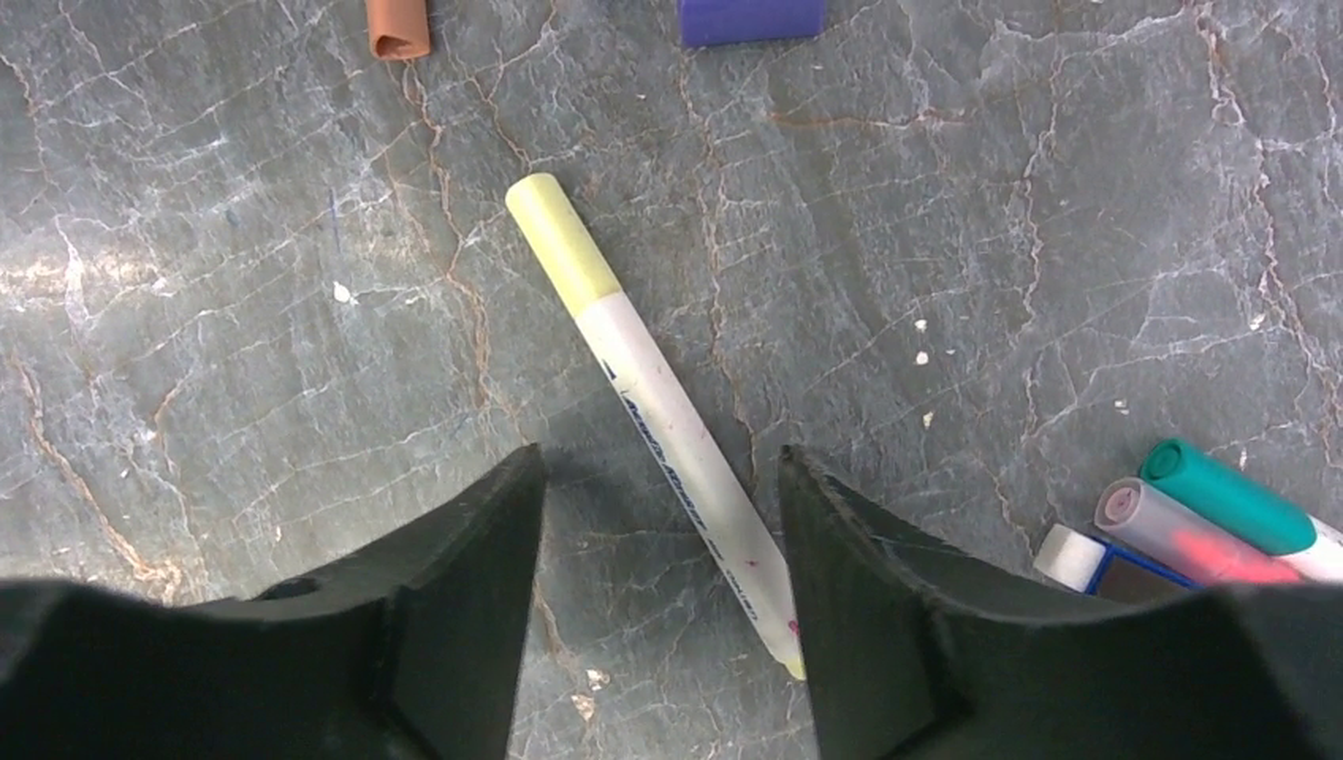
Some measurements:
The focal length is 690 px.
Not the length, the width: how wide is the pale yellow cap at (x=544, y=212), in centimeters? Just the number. 1.2
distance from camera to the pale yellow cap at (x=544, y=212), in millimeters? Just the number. 147
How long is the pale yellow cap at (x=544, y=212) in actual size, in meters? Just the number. 0.030
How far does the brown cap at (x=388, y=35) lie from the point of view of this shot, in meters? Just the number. 0.145
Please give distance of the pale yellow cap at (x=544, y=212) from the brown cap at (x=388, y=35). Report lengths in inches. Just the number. 2.0
